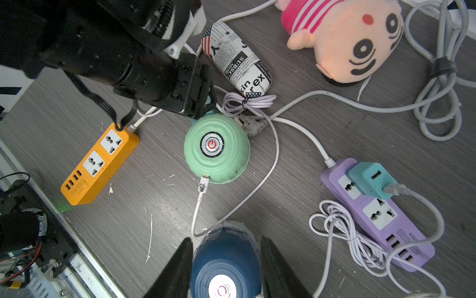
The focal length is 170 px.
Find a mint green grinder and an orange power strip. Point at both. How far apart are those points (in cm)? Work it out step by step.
Mint green grinder: at (217, 143), depth ≈ 19.2 cm
Orange power strip: at (111, 150), depth ≈ 30.5 cm
Gap in the image plane ≈ 20.1 cm
Depth gap = 30.5 - 19.2 = 11.3 cm
Total distance = √(gap in the image plane² + depth gap²) = √(20.1² + 11.3²) = 23.1 cm
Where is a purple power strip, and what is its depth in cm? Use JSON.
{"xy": [379, 216], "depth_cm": 23.6}
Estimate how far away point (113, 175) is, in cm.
33.0
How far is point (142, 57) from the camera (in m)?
0.153
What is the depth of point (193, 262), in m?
0.188
